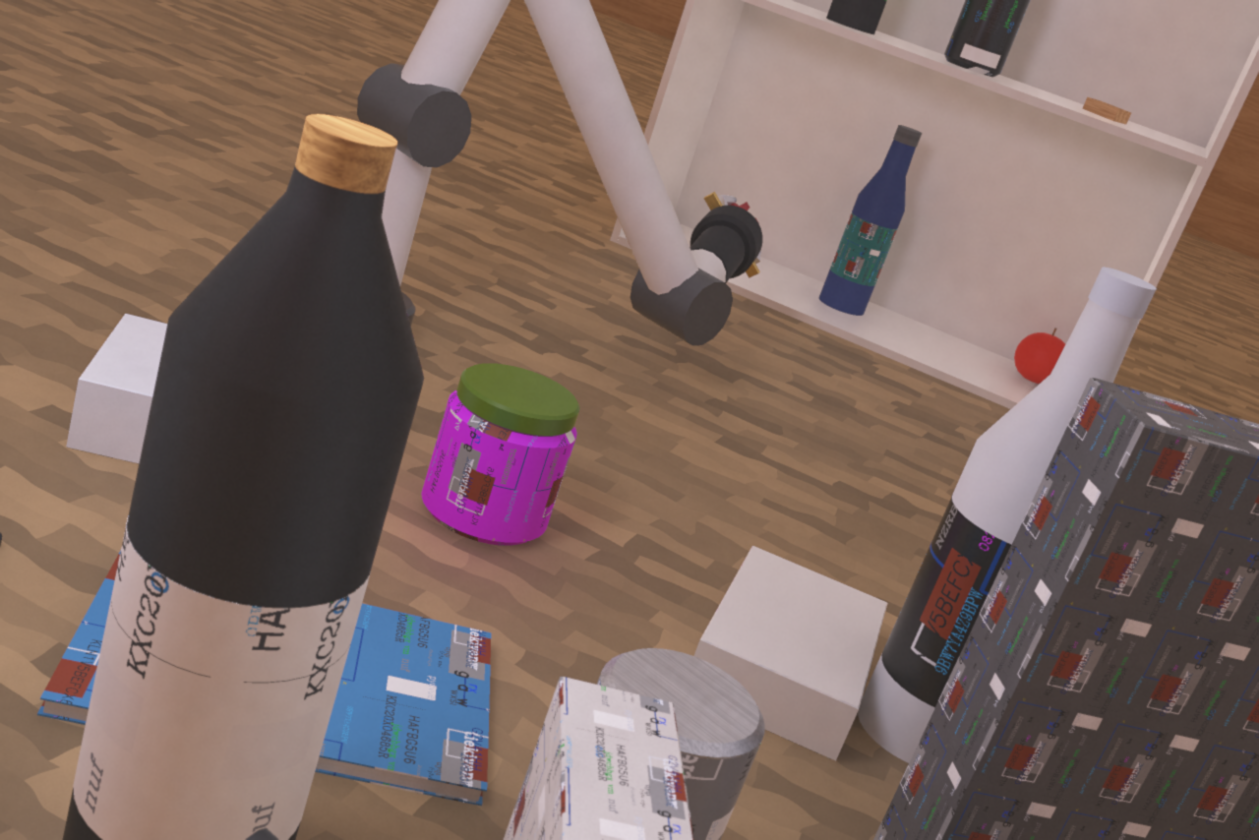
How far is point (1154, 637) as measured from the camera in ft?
1.969

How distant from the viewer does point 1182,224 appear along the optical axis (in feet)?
4.808

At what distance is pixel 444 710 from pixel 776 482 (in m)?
0.508

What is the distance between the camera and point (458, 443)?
34.33 inches

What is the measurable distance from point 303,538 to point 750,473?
2.356 feet

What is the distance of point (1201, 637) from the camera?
1.978ft

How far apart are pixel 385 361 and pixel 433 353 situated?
0.721m

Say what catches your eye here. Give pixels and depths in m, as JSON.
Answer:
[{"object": "box", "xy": [796, 647], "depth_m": 0.814}, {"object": "jar", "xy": [501, 454], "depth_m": 0.863}]

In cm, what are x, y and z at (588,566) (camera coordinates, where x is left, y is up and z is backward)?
(2.7, -9.6, -90.9)

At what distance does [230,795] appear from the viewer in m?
0.498

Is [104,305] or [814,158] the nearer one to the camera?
[104,305]

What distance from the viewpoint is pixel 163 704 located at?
18.91 inches

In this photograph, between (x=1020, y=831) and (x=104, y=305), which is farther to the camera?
(x=104, y=305)

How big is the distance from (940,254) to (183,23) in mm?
1200

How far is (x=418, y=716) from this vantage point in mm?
686

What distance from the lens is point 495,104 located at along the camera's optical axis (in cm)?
229.8

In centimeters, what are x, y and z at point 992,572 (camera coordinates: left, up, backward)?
(-20.1, -8.4, -76.3)

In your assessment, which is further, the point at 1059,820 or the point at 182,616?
the point at 1059,820
